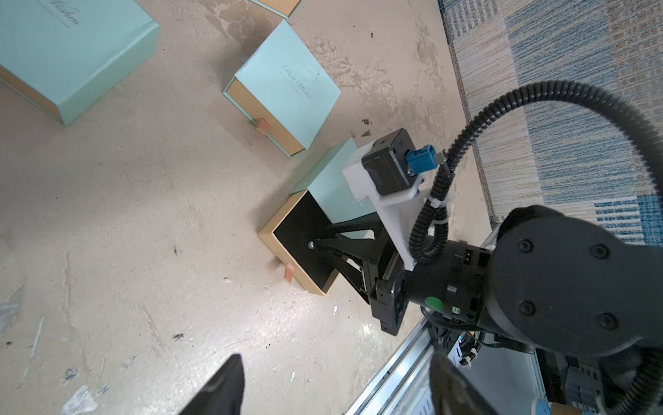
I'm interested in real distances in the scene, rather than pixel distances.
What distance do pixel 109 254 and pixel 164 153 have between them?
0.08 metres

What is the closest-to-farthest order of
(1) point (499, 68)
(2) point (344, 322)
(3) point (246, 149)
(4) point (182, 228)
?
1. (4) point (182, 228)
2. (3) point (246, 149)
3. (2) point (344, 322)
4. (1) point (499, 68)

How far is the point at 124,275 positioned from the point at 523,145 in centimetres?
73.3

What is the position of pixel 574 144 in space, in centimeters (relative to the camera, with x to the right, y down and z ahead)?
(49.7, -12.1, 53.2)

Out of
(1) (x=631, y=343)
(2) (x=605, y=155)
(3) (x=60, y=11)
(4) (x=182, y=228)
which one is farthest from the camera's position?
(2) (x=605, y=155)

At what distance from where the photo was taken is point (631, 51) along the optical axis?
443 millimetres

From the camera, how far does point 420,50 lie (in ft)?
1.67

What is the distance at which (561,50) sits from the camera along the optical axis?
0.51 m

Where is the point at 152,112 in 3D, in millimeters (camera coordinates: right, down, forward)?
(-147, -73, 225)

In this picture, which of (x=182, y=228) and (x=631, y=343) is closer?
(x=631, y=343)

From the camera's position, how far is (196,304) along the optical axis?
0.741 ft

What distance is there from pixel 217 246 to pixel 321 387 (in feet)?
0.61

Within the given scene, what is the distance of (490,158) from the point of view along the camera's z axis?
65.4 cm

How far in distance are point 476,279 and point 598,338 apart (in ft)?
0.28

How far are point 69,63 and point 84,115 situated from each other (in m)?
0.04

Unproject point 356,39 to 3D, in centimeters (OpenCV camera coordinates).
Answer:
(3.8, -23.2, 39.7)

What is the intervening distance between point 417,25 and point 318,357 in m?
0.56

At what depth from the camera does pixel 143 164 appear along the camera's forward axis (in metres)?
0.22

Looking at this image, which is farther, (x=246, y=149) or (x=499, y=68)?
(x=499, y=68)

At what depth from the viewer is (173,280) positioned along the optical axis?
0.22 metres

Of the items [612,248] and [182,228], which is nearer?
[612,248]

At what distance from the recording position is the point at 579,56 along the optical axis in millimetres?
491

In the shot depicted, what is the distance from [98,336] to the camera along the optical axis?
186mm
